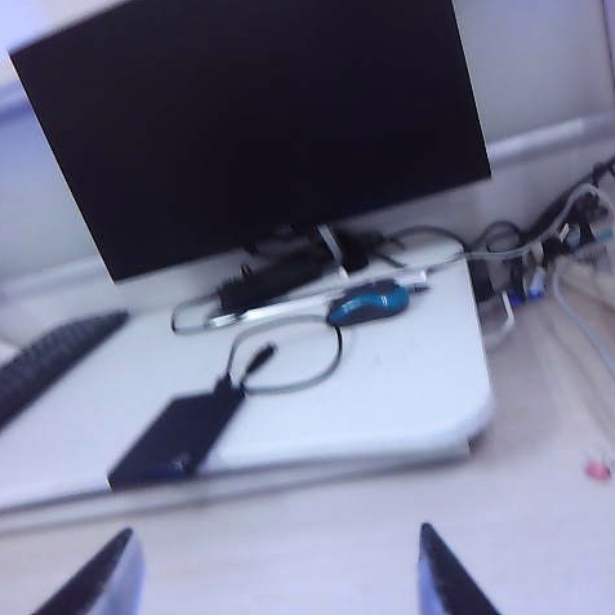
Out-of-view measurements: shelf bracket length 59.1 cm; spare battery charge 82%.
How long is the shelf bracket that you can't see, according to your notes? The shelf bracket is 59.1 cm long.
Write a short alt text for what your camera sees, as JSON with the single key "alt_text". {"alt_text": "Blurry, tilted view of a desk with a dark monitor, a keyboard, a mouse and cables, with two gripper tips at the bottom edge."}
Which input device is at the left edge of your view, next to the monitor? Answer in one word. Keyboard
The gripper must shift which way to line up with the portable hard drive at x=178, y=439, left or right? Left.
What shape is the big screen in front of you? The screen is a wide rectangle.
